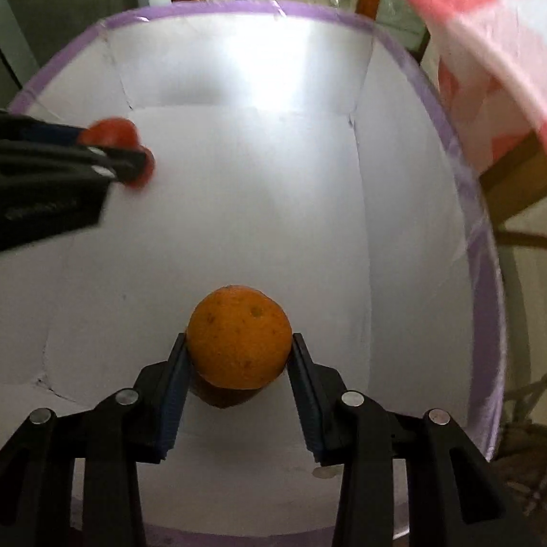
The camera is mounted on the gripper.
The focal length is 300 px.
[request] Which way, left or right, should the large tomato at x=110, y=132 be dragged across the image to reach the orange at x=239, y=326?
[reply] right
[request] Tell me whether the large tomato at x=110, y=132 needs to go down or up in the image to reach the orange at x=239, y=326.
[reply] down
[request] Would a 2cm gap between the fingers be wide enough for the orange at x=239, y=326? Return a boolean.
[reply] false
